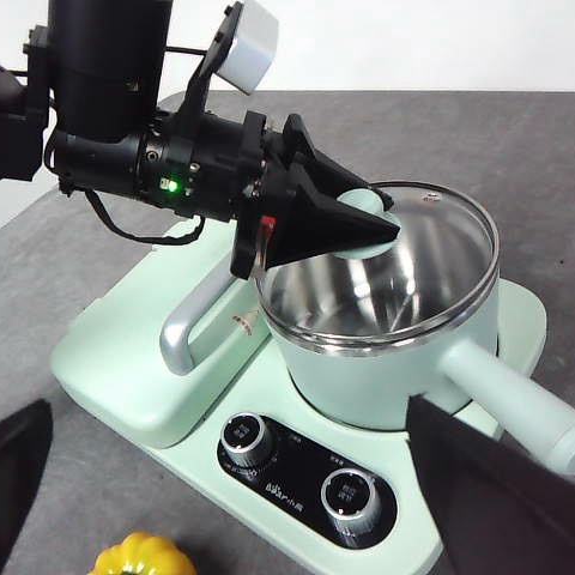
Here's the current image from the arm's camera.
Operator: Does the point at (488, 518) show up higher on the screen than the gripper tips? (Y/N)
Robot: N
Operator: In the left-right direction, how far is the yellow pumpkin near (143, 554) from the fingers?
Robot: 58mm left
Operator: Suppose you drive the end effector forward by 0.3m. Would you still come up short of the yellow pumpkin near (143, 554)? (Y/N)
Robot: N
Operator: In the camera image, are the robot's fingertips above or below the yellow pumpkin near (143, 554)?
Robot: above
